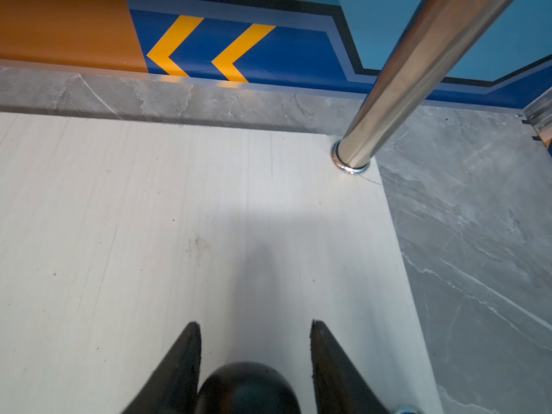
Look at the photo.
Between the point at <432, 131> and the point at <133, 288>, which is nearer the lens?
the point at <133, 288>
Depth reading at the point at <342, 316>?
13.7 cm
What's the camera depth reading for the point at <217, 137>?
17.1 cm
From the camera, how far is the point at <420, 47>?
11.3 cm
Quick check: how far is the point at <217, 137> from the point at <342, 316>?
13.9 cm
